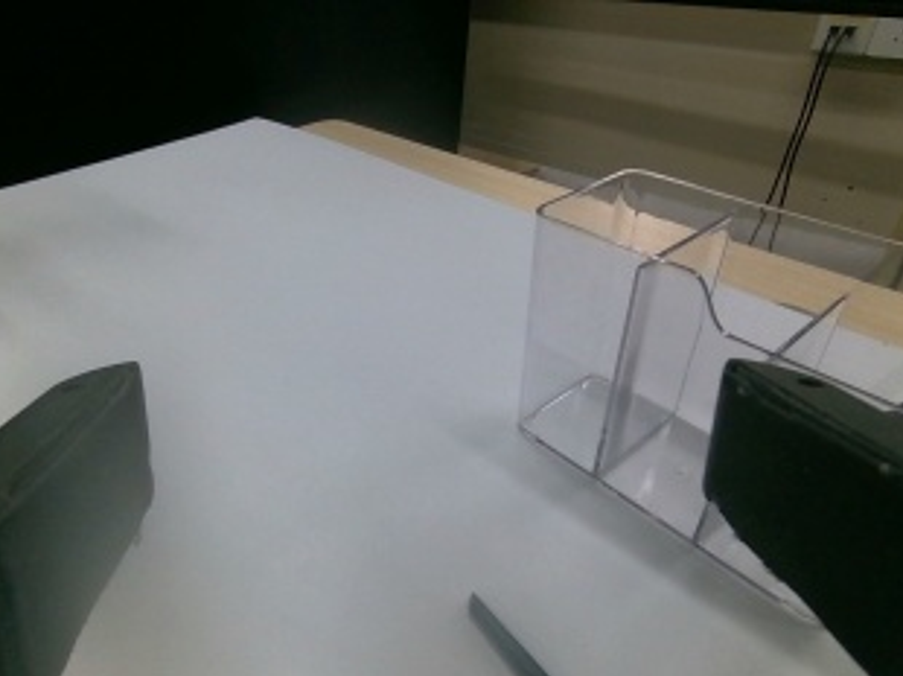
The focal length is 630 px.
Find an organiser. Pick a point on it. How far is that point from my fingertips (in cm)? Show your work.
Where the fingertips would meet: at (421, 396), depth ≈ 11.2 cm
Organiser: at (688, 278), depth ≈ 18.1 cm
Forward = object depth − fingertip depth = 18.1 − 11.2 = 6.9 cm
Right of the fingertips ≈ 8.2 cm
Down from the fingertips ≈ -2.9 cm
Total distance = √(forward² + right² + down²) = √(6.9² + 8.2² + (-2.9)²) = 11.1 cm
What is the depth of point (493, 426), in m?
0.279
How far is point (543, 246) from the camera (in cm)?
22.2
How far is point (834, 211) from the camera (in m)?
1.260
